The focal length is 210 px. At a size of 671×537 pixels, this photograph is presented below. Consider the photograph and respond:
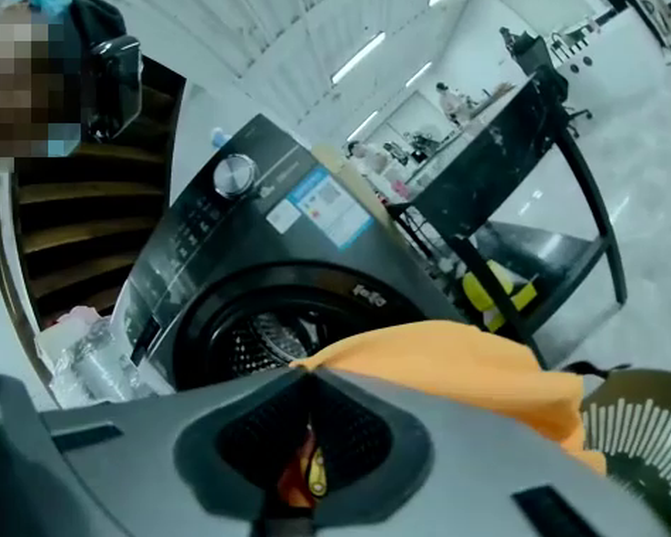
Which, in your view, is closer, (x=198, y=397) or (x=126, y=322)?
(x=198, y=397)

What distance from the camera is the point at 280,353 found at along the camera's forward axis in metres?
0.803

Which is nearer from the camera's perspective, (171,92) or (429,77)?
(171,92)

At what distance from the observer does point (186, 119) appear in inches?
48.91

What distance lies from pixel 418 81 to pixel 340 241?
612.4cm

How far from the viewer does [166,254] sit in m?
0.283

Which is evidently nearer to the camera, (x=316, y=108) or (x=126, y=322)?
(x=126, y=322)

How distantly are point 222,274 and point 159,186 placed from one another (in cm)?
176.6

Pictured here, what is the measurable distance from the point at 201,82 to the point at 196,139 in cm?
52.1

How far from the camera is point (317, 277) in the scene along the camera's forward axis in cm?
30.2

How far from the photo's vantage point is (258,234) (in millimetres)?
282

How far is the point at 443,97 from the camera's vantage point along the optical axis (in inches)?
127.89

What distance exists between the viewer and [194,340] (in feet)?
1.045

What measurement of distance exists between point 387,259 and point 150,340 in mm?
452

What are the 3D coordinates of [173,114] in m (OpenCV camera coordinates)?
(-1.262, -1.225, 1.168)

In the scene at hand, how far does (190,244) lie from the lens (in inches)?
11.04

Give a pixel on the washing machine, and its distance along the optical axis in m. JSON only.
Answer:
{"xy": [271, 309], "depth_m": 0.316}

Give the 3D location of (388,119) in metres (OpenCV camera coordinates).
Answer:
(1.296, -3.438, 4.295)
